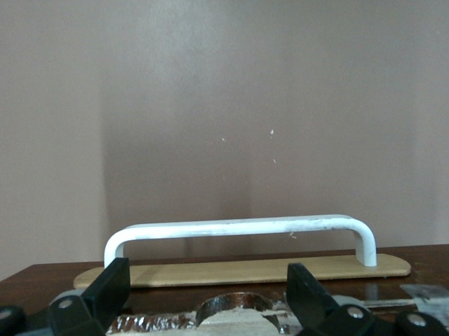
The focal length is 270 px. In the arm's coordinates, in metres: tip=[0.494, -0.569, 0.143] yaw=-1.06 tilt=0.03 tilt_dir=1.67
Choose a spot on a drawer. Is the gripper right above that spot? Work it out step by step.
Drawer: at (238, 269)
Spot straight below the gripper: (222, 214)
Error right in the image ~ 0.018 m
Error up in the image ~ -0.005 m
Image right, in the arm's axes = (cos(yaw), sin(yaw)) = (cos(-1.06), sin(-1.06)) = (0.489, -0.872)
Image up, in the arm's axes = (-sin(yaw), cos(yaw)) = (0.872, 0.489)
Move = error right * image right + error up * image up = 0.018 * (0.489, -0.872) + (-0.005) * (0.872, 0.489) = (0.004, -0.018) m
New position = tip + move = (0.494, -0.569) + (0.004, -0.018) = (0.498, -0.587) m
Distance to move = sqrt(0.004**2 + (-0.018)**2) = 0.018 m
Lined up (within 0.02 m)? 0.018 < 0.02, so yes
